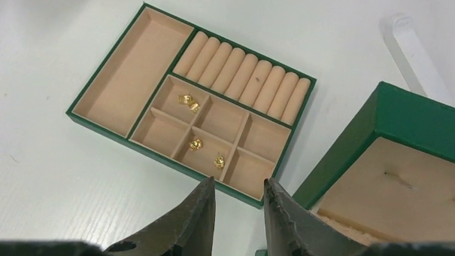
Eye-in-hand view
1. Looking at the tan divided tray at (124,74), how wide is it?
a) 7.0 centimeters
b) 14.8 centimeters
b
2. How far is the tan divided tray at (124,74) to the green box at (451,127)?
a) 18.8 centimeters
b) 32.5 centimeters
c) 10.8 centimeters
b
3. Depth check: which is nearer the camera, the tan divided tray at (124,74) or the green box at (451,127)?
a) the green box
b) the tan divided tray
a
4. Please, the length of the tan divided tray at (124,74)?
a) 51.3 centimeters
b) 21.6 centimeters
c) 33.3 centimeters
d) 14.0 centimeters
b
